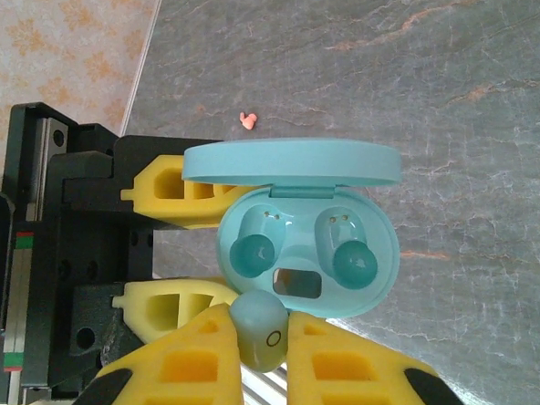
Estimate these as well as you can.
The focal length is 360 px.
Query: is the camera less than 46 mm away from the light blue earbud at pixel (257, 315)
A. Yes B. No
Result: B
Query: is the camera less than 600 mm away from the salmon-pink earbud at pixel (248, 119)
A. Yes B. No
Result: A
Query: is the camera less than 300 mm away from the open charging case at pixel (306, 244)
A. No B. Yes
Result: B
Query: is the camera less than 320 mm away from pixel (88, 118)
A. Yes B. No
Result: B
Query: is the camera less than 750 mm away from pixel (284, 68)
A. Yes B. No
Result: A
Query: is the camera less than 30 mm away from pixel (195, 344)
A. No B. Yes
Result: A
